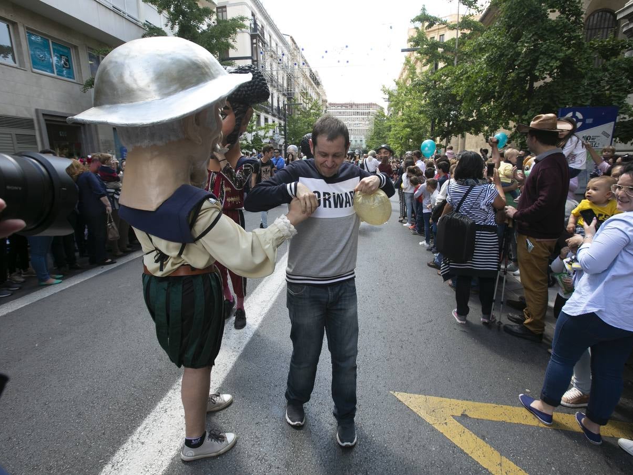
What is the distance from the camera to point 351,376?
6.84 ft

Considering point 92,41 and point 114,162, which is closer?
point 114,162

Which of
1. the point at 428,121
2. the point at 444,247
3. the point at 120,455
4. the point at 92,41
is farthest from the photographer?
the point at 428,121

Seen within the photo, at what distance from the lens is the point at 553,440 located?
2.27 metres

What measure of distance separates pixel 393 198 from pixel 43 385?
14.8 m

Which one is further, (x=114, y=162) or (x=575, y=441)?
(x=114, y=162)

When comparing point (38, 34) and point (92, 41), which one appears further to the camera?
point (92, 41)

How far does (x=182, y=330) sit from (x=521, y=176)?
5.38 metres

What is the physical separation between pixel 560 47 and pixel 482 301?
4969 mm

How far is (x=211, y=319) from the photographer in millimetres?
1830

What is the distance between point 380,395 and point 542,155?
259 centimetres

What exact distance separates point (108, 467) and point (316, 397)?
1.33 meters

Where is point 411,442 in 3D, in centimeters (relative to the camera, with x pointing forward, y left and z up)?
(221, -59, -127)

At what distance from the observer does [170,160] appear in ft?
5.04

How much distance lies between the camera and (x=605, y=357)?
2183 millimetres

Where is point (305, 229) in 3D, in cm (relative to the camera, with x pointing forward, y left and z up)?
(199, 6, 4)

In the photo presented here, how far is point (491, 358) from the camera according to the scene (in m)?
3.21

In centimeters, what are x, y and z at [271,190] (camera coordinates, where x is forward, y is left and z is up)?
(192, 25, 25)

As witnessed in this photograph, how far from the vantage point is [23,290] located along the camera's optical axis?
476cm

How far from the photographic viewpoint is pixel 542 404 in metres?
2.45

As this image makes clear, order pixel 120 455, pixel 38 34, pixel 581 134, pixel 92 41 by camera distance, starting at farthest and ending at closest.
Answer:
pixel 92 41 → pixel 38 34 → pixel 581 134 → pixel 120 455

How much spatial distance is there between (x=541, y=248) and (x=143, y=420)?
3597 millimetres

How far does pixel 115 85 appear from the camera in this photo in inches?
55.7
